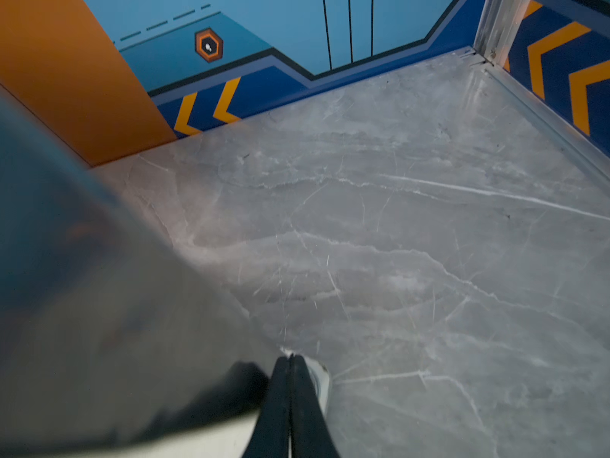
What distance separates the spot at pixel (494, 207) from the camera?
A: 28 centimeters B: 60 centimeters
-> A
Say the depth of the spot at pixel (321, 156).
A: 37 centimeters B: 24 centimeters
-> A
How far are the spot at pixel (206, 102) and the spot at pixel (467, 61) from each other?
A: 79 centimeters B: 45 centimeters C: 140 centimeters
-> B
